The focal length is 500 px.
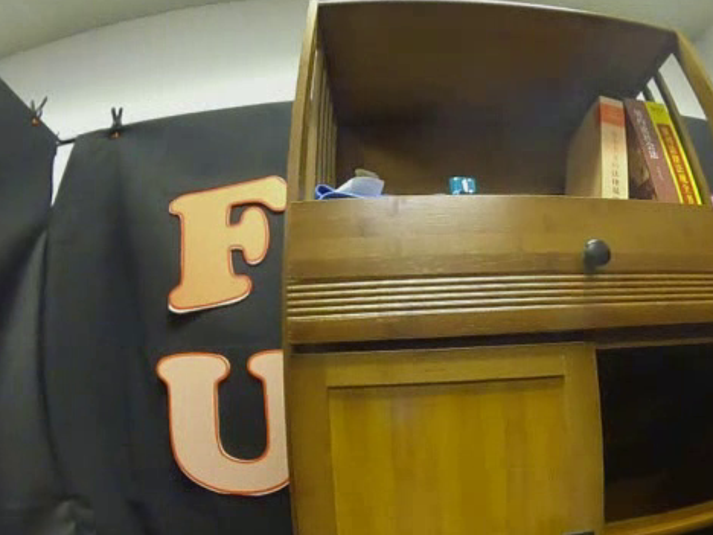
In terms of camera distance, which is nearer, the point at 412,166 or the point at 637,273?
the point at 637,273

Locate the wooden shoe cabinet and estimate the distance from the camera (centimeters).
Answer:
(535,273), 42.2 centimeters

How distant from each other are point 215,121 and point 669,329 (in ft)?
3.841

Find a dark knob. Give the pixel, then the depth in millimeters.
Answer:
(596, 255), 412 millimeters

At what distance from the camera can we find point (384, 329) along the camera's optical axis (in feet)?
1.338

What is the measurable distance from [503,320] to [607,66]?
65.7 centimetres

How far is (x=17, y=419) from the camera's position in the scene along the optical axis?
700mm

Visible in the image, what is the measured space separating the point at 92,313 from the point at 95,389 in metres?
0.182

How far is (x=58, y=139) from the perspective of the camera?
108.5 centimetres

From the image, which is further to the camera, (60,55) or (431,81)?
(60,55)

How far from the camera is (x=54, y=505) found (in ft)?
2.255

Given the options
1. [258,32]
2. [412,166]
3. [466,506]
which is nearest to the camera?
[466,506]

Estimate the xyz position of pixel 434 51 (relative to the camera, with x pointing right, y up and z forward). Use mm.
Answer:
(124, 436, 772)

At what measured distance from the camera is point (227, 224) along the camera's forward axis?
40.88 inches

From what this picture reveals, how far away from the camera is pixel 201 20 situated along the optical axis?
1.961 meters

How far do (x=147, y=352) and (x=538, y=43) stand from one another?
99.1cm

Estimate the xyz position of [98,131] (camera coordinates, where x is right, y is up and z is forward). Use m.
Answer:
(-0.719, 0.451, 1.181)

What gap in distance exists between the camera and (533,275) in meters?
0.422

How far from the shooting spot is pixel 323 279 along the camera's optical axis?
43.2 cm
